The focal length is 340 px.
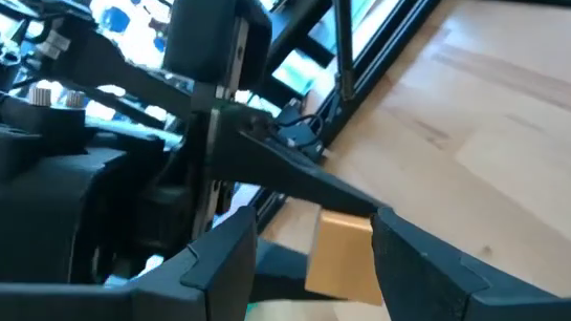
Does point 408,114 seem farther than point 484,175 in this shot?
Yes

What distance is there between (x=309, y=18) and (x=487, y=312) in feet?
2.630

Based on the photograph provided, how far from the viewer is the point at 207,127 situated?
15.3cm

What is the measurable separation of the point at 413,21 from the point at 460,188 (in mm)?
289

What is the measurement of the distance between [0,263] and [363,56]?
1.861ft

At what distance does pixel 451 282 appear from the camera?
6.1 centimetres

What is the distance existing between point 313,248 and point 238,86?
9.3 cm

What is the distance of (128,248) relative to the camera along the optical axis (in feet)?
0.473

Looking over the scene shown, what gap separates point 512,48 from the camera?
0.380 m

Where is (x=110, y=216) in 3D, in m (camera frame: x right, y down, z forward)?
(-0.066, 0.021, 0.126)

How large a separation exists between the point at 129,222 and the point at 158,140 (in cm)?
3.7

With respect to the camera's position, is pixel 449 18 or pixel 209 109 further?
pixel 449 18

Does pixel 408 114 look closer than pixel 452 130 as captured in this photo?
No

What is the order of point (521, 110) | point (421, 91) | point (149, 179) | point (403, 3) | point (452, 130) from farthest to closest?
point (403, 3) → point (421, 91) → point (452, 130) → point (521, 110) → point (149, 179)

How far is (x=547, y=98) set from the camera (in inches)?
12.92

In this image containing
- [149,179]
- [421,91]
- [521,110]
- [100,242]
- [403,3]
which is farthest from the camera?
[403,3]

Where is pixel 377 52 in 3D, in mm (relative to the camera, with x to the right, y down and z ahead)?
(155, -181, 573)

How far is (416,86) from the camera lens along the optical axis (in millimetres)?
479

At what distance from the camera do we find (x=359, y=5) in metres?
0.696

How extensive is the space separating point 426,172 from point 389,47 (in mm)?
236

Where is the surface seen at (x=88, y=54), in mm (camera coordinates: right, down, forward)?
(-237, -128, 405)

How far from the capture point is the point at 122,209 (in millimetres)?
139

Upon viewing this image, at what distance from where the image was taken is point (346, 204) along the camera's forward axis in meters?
0.143
